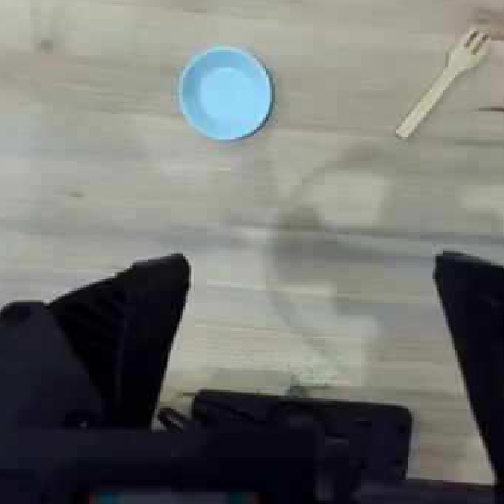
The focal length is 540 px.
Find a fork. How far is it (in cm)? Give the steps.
Location: (445, 82)
Edge pixels: (399, 137), (485, 29)
Size in the image = √((485 − 399)² + (137 − 29)²) = 138 px
Physical size ≈ 11.8 cm
Distance = focal length × physical size / size in the image = 540 × 11.8 / 138 = 46.2 cm
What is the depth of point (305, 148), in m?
0.475
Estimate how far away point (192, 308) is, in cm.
49.0
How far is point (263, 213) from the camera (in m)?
0.481
